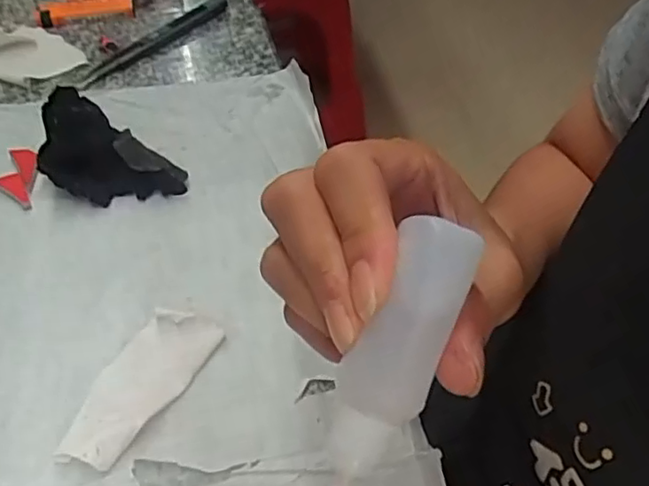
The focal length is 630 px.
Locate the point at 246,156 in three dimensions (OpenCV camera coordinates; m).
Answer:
(-0.050, -0.056, 0.404)

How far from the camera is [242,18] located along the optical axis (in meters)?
0.533

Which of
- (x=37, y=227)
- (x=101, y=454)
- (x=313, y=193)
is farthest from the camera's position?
(x=37, y=227)

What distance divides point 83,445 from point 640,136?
0.264 m

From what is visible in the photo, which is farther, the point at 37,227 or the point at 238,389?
the point at 37,227

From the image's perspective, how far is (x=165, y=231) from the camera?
36.1 cm

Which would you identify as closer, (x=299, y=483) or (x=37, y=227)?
(x=299, y=483)

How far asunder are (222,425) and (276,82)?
0.883 ft

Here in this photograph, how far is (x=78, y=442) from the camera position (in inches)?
10.36

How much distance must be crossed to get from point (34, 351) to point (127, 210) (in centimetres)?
10.0

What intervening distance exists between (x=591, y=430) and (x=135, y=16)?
1.533 feet

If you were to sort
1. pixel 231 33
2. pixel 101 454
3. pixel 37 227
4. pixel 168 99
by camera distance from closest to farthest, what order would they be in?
pixel 101 454, pixel 37 227, pixel 168 99, pixel 231 33

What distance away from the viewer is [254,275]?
34.0 centimetres

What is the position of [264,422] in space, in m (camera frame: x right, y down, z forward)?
(-0.027, 0.081, 0.283)

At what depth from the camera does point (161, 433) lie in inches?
10.89

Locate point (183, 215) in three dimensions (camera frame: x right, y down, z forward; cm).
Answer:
(-8.3, -1.6, 37.0)

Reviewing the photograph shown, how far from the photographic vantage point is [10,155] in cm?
40.4

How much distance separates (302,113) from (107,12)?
0.683 feet

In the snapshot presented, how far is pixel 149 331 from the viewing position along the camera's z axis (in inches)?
12.22

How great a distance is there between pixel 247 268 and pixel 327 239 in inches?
7.41

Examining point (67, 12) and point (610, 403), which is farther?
point (67, 12)

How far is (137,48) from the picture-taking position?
487mm

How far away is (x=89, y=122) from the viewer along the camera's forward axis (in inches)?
15.72
